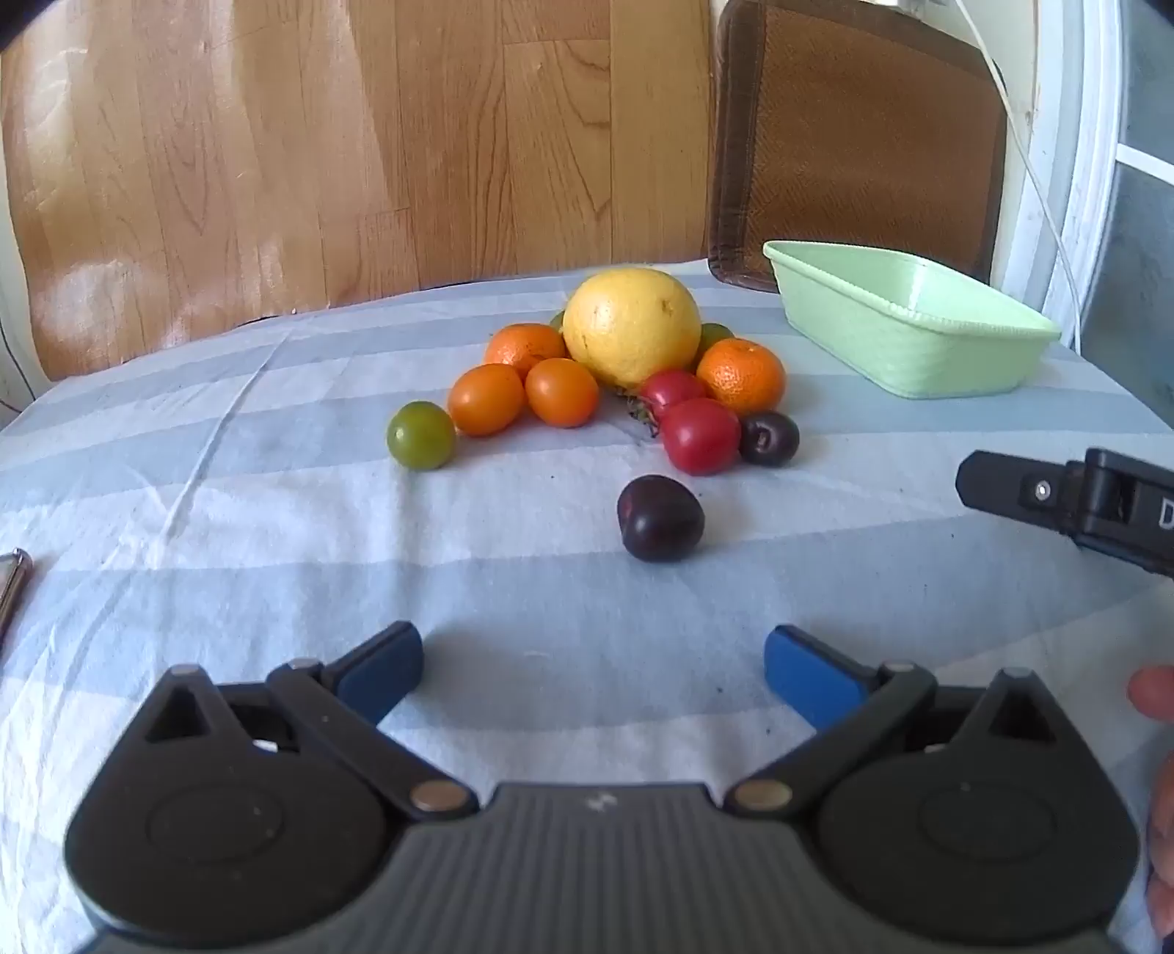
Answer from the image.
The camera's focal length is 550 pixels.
Input: Given a 0.014 m finger opening, is the dark plum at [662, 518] too wide?
A: No B: Yes
Output: B
Input: Suppose the wood-pattern board at [213, 166] doesn't move. Would the dark plum have to travel farther from the camera or closer to the camera to reach it?
A: closer B: farther
Output: B
Input: If the green fruit at [422, 435] were picked up and set down at the dark plum, which way would it have moved across the image: left or right?
A: right B: left
Output: A
Input: The wood-pattern board at [213, 166] stays put; if you carried the green fruit at [422, 435] there, would you move it right or left across the image?
A: left B: right
Output: A
Input: On the screen, to get to the green fruit at [422, 435], which vertical direction does the wood-pattern board at [213, 166] need to take?
A: down B: up
Output: A
Input: For reaching the dark plum, does the wood-pattern board at [213, 166] go up or down in the picture?
A: up B: down
Output: B
